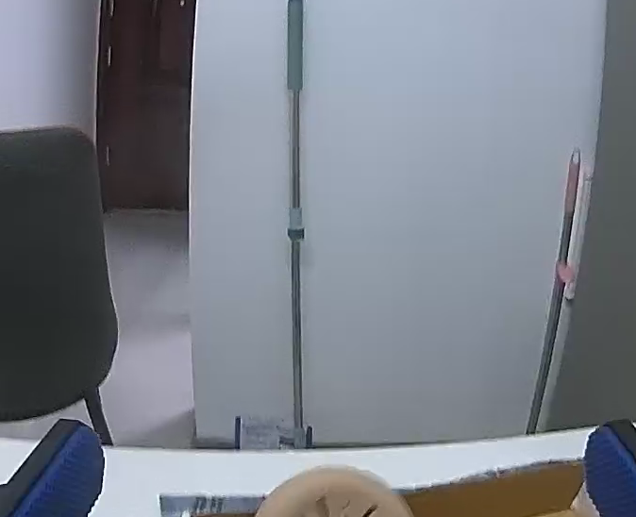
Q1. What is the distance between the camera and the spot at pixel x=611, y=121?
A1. 117.6 centimetres

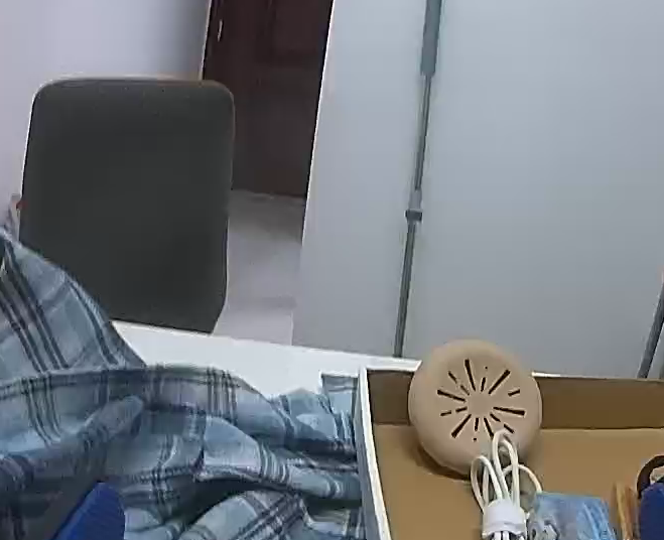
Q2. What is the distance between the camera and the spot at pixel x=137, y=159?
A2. 96.9 centimetres

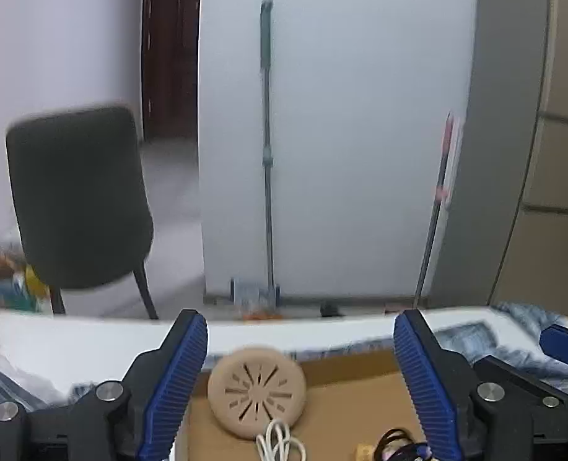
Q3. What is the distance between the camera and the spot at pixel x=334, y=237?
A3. 146.2 centimetres

